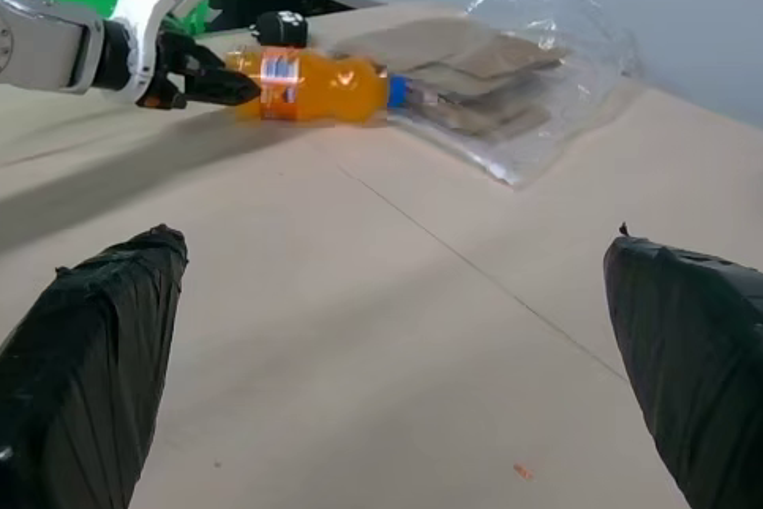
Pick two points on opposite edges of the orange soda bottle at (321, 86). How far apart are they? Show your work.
True span ≈ 12.2 cm
Edges: (258, 82), (404, 93)
Apparent span = sqrt((404 - 258)^2 + (93 - 82)^2) = 146 px
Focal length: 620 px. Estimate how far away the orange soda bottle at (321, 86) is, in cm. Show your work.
Depth = focal length * true span / apparent span = 620 * 12.2 / 146 = 51.8 cm
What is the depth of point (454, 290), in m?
0.357
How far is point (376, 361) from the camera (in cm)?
30.9
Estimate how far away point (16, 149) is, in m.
0.472
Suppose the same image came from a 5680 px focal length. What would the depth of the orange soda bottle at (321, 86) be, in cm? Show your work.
Depth = focal length * true span / apparent span = 5680 * 12.2 / 146 = 474.6 cm
